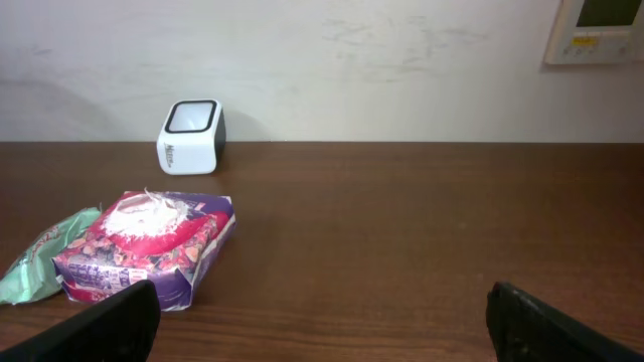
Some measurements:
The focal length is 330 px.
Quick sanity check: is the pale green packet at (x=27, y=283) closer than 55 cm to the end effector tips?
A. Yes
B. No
A

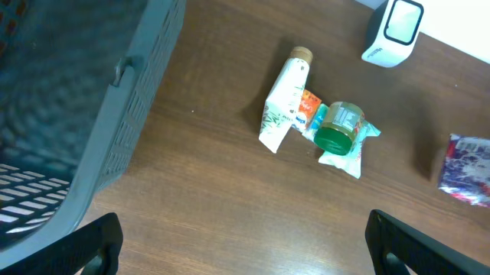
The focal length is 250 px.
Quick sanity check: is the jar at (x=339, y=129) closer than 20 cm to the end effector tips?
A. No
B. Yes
A

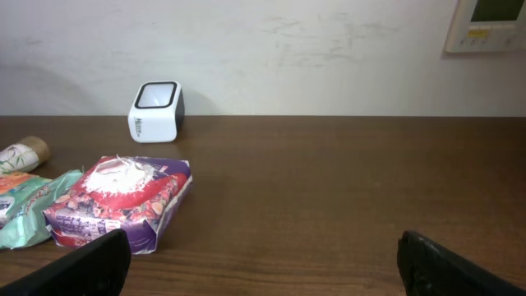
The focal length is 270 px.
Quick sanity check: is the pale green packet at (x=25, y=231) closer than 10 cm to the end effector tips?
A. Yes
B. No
B

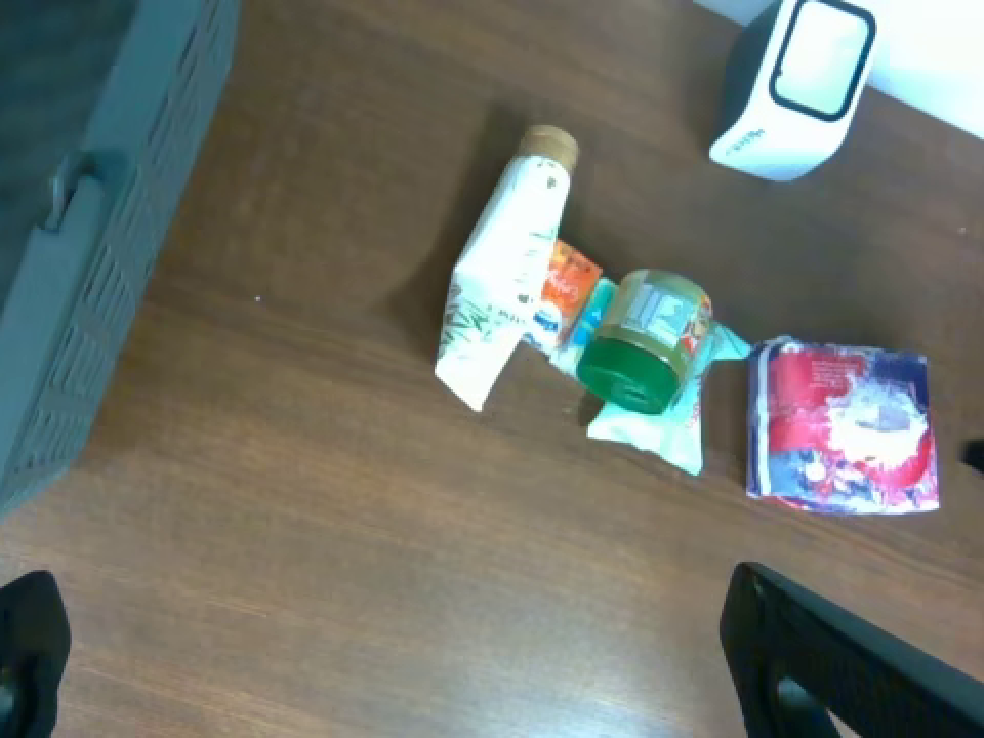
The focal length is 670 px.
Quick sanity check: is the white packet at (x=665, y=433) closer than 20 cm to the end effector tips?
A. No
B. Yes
A

